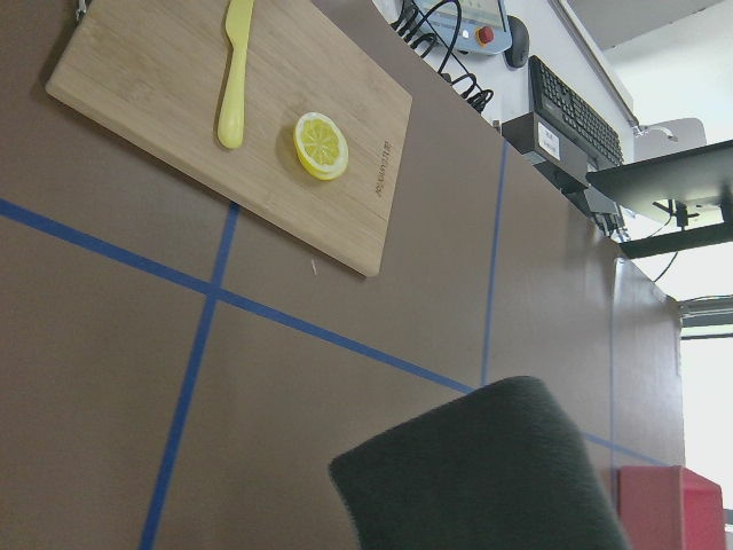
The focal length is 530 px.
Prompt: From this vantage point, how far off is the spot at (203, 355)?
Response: 43.0 centimeters

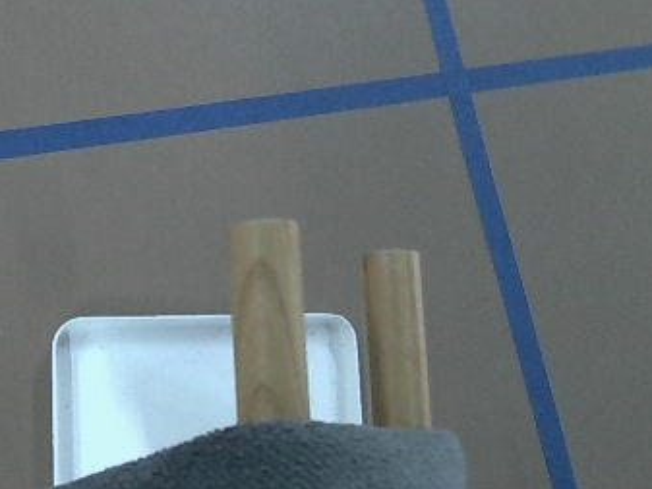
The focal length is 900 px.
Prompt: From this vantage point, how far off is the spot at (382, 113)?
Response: 35.5 centimeters

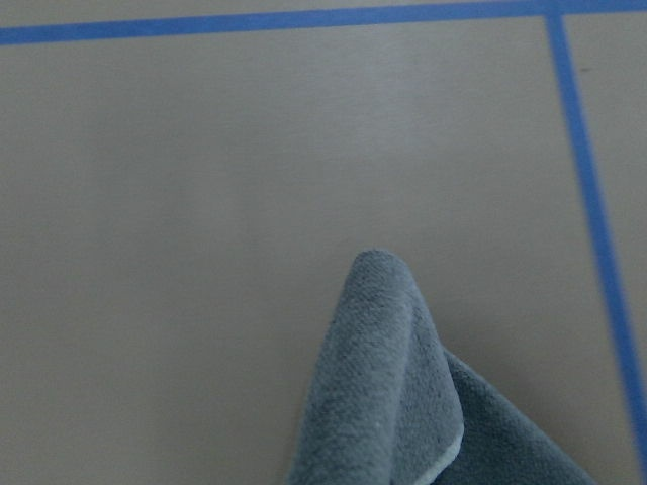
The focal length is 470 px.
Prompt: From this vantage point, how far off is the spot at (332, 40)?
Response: 24.6 centimeters

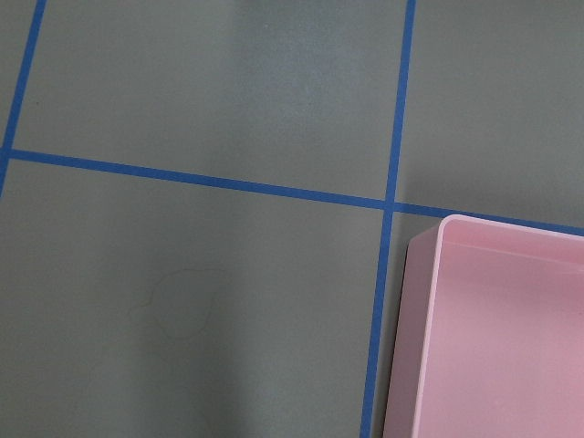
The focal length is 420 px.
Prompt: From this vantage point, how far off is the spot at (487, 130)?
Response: 46.3 centimeters

